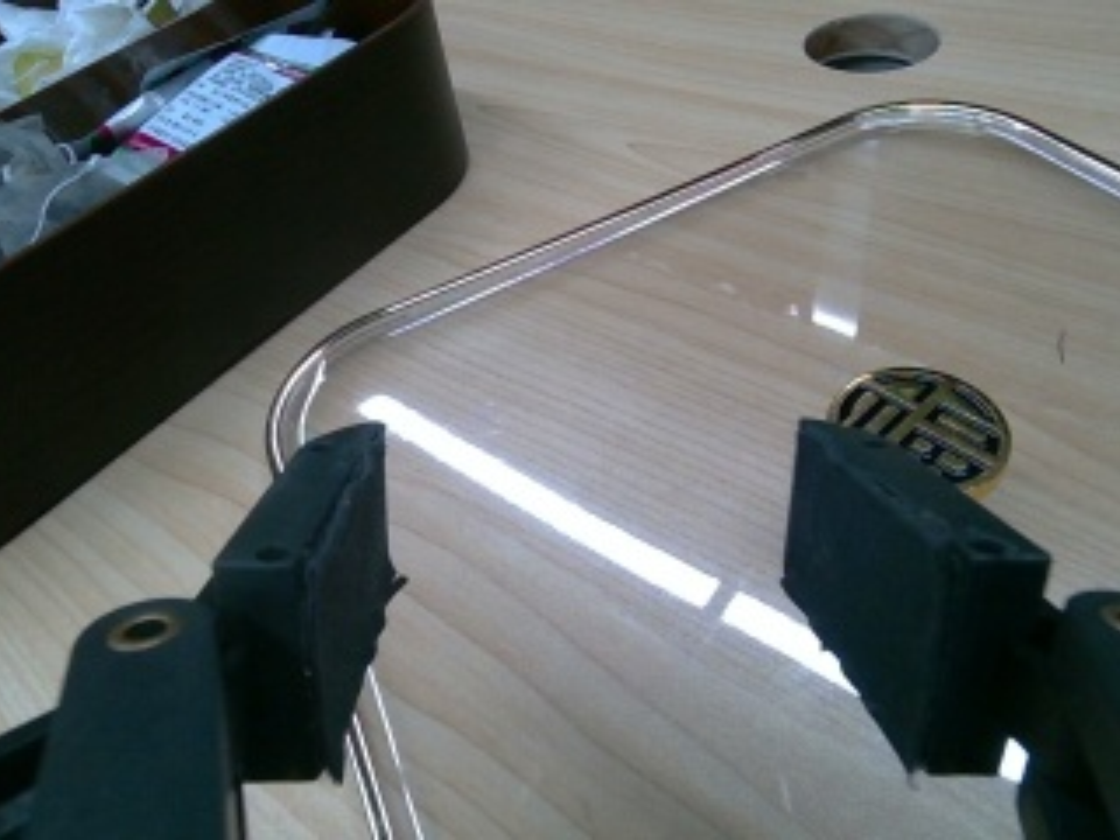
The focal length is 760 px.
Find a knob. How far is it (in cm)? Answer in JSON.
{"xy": [922, 421], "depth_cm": 14.8}
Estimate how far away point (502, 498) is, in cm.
18.9
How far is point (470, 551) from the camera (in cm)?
18.0
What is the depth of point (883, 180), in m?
0.244
